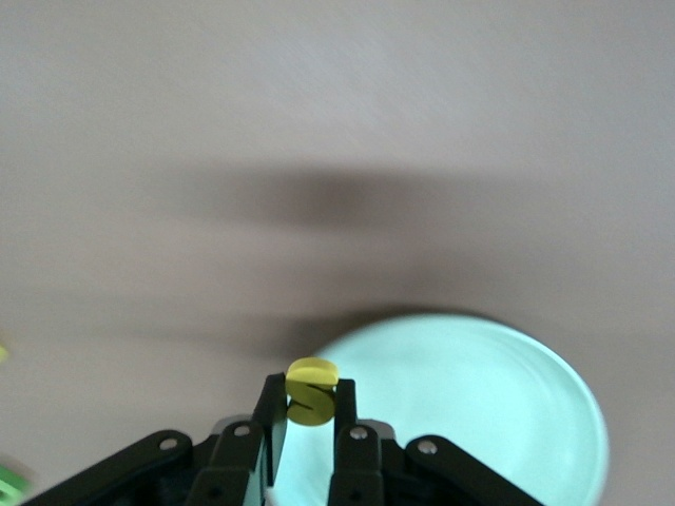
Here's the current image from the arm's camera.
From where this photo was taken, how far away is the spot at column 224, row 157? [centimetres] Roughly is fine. Approximately 22 centimetres.
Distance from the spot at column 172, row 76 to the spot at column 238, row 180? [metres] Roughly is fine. My estimate is 0.06 metres.
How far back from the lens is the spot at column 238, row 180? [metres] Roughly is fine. 0.23 metres from the camera.
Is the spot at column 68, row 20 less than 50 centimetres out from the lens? yes
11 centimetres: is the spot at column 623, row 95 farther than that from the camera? yes
